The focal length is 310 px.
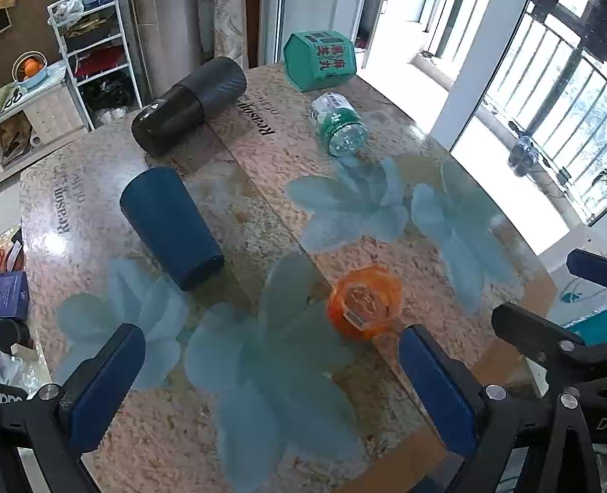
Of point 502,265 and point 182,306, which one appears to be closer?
point 182,306

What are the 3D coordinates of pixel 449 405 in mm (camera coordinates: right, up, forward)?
(44, -47, 74)

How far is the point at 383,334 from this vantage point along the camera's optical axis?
0.306 m

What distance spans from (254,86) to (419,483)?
2.039 ft

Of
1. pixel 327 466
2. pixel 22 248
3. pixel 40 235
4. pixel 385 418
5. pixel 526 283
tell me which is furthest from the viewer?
pixel 22 248

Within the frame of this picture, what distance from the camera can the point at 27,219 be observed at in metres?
0.299

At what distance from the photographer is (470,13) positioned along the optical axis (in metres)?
1.631

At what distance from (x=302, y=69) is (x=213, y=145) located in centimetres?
20.5

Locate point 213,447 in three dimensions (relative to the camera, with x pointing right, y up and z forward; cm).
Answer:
(-7.9, -18.8, 22.9)

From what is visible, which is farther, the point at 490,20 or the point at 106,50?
the point at 106,50

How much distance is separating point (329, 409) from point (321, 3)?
1820mm

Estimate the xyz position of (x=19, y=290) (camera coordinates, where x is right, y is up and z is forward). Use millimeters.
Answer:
(-649, -108, 468)

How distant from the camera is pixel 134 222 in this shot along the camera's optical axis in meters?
0.268

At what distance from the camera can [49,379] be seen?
1.443 feet

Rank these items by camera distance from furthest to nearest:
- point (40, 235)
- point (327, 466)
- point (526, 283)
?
point (526, 283) > point (40, 235) > point (327, 466)

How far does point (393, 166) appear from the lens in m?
0.425

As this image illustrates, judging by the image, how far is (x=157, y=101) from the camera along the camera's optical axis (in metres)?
0.334

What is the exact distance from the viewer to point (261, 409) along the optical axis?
25.5 centimetres

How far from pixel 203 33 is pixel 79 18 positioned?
2.337 ft

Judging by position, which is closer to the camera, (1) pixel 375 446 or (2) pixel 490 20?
(1) pixel 375 446

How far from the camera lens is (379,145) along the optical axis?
0.443 metres

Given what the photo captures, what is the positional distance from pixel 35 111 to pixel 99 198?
1379 millimetres

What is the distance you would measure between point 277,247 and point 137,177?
0.168 m
